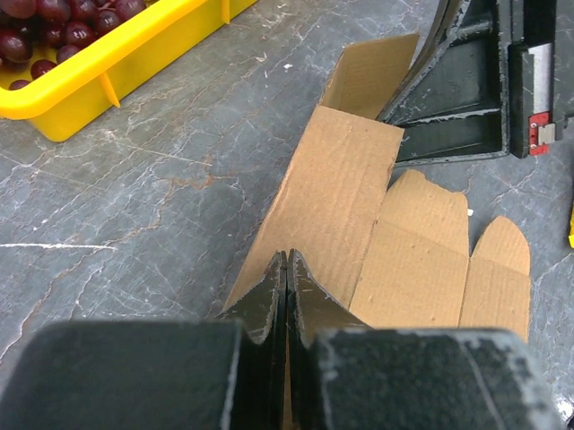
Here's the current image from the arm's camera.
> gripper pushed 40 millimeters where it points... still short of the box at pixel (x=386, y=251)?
yes
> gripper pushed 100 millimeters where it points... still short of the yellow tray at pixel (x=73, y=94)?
yes
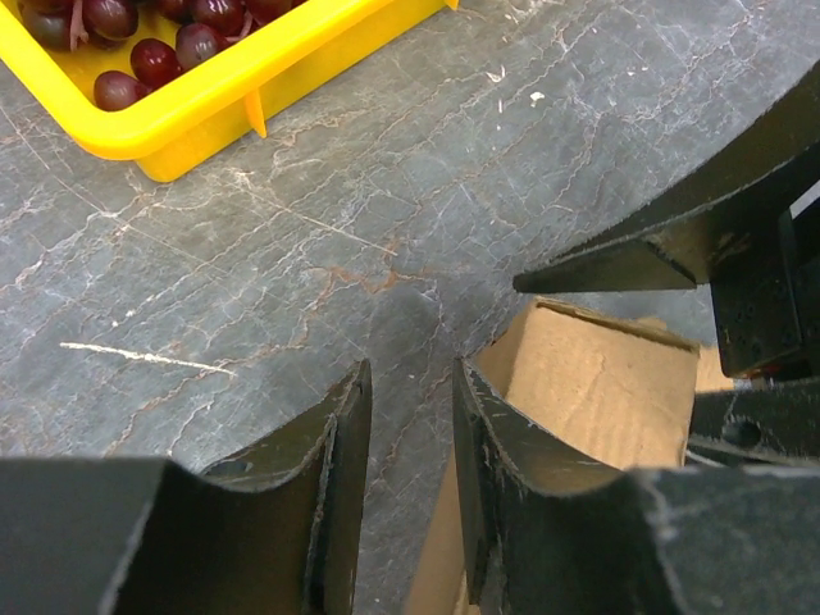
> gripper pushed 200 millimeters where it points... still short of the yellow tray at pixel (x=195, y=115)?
no
